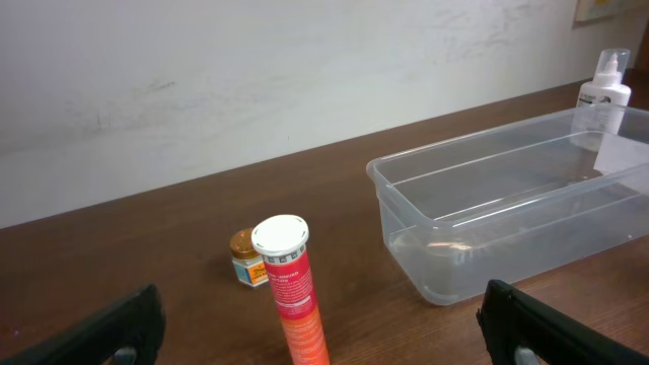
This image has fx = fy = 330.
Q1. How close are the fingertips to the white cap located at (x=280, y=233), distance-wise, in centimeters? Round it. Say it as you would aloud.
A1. Nine centimetres

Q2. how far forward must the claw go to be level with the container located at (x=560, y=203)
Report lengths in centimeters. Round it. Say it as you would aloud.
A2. Sixteen centimetres

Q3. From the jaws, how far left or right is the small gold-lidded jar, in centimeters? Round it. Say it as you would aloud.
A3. Left: eight centimetres

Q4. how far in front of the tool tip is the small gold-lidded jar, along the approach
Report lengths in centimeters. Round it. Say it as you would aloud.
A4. Nineteen centimetres

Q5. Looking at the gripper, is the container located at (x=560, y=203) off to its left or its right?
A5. Right

